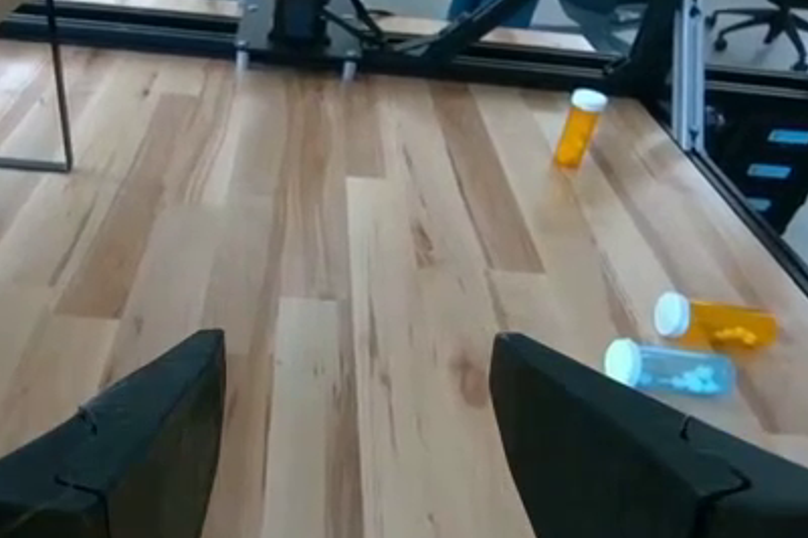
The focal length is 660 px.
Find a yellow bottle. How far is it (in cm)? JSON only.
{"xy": [586, 100], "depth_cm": 52.2}
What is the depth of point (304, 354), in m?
0.357
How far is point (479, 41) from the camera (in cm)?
65.1
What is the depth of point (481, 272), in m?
0.428
